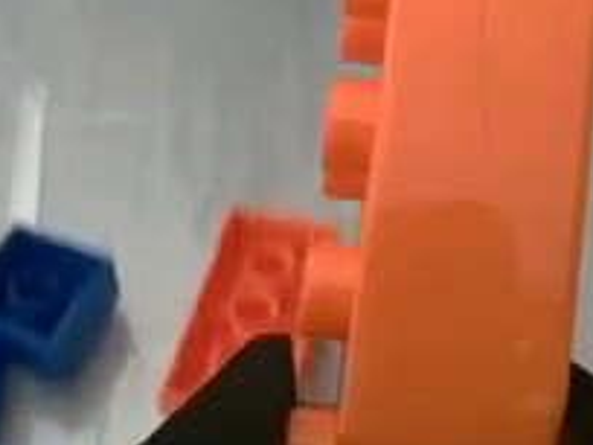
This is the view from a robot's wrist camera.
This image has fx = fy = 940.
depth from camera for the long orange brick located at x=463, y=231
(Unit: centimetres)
8.5 cm
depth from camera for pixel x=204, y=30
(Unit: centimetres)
36.1 cm
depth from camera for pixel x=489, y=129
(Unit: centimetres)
8.6 cm
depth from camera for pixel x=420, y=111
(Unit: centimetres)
8.7 cm
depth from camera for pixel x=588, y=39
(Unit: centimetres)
8.6 cm
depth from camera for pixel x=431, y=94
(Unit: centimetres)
8.7 cm
